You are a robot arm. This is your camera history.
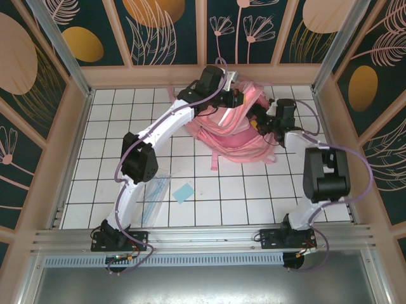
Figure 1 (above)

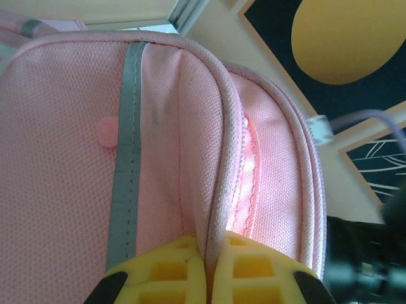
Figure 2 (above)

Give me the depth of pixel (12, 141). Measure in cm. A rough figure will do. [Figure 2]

12

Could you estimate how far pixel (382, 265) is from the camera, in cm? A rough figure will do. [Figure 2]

16

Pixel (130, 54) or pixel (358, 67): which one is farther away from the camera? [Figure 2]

pixel (358, 67)

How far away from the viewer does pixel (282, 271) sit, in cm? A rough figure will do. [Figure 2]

6

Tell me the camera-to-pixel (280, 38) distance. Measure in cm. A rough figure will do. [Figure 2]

49

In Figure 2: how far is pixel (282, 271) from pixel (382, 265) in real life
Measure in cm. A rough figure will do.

14

